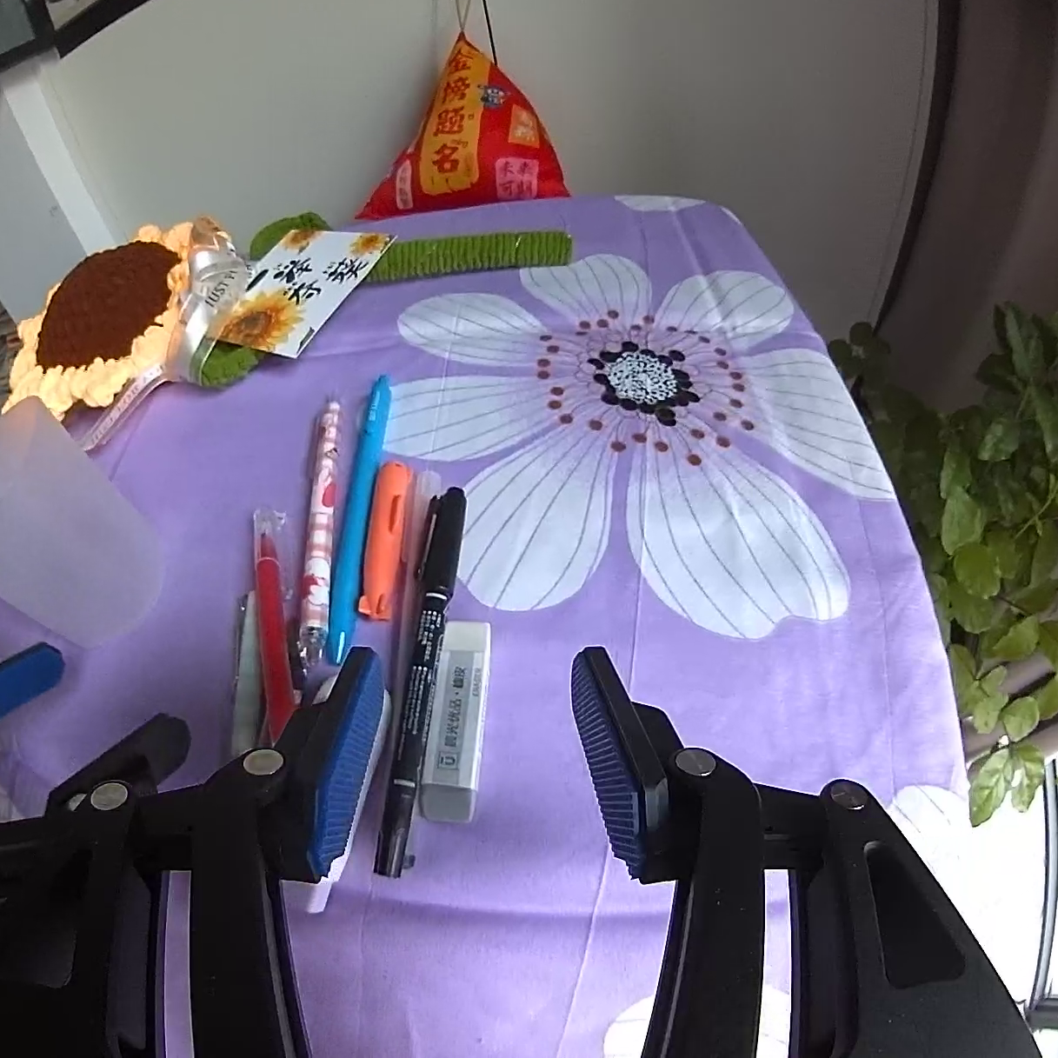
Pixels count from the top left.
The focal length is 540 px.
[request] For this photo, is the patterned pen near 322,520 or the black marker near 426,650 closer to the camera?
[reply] black marker
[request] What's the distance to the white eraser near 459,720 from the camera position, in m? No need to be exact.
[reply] 0.16
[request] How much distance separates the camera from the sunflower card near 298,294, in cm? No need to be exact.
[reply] 28
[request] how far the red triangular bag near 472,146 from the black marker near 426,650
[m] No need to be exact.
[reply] 0.41
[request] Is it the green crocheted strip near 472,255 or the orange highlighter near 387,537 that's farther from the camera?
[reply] green crocheted strip
